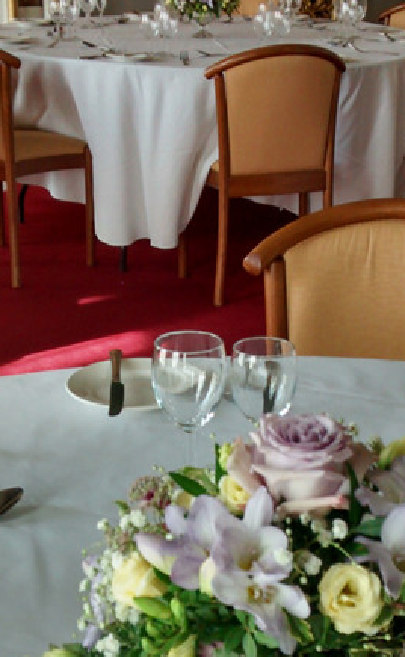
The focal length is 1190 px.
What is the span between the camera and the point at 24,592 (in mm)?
1163

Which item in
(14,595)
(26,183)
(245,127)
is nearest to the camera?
(14,595)

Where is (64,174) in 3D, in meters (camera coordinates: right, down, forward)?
(-0.56, -0.62, 4.85)

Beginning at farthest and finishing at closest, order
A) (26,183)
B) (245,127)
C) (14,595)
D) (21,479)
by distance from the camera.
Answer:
(26,183), (245,127), (21,479), (14,595)

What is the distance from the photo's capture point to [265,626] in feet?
2.21

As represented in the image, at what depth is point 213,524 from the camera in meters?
0.72

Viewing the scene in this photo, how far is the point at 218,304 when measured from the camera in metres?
4.30

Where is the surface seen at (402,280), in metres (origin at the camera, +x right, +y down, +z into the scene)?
(0.33, -0.08, 1.94)

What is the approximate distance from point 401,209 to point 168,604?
4.30ft

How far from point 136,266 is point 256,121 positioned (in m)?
0.89

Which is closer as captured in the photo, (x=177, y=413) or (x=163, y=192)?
(x=177, y=413)

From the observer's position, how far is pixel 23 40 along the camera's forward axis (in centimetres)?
493

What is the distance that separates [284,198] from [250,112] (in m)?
0.80

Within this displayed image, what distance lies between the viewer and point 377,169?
472 cm

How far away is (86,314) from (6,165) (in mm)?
630

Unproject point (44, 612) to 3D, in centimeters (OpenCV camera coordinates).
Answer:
(-15, 27, 113)

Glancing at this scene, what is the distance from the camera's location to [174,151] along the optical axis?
4.39 meters

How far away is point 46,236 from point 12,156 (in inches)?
34.0

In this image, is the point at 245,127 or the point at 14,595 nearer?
the point at 14,595

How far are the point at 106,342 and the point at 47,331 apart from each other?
8.9 inches

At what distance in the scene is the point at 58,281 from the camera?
457 centimetres

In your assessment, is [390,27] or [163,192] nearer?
[163,192]

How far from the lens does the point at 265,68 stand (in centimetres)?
406
